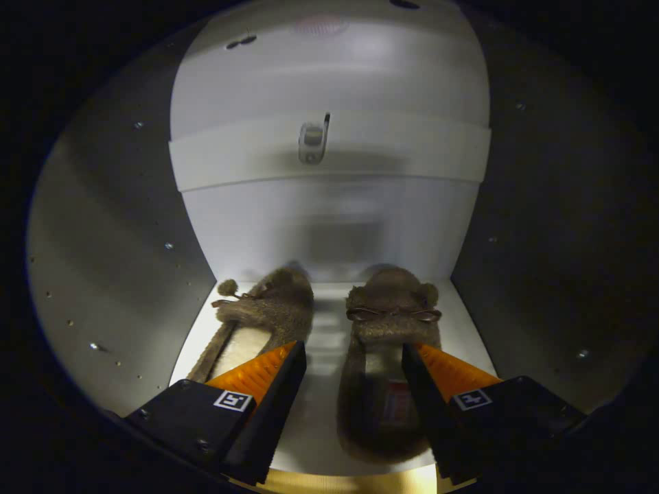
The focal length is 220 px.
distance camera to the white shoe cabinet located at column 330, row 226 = 250 millimetres
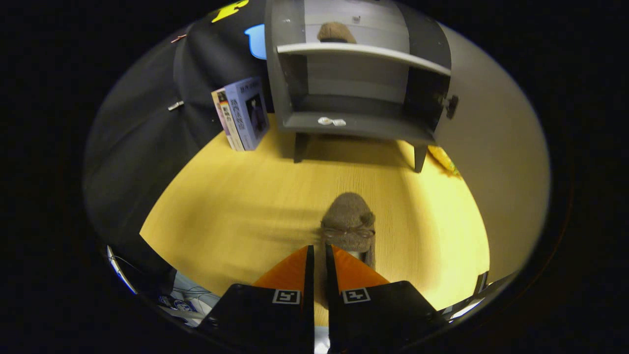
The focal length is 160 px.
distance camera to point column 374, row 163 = 402 millimetres
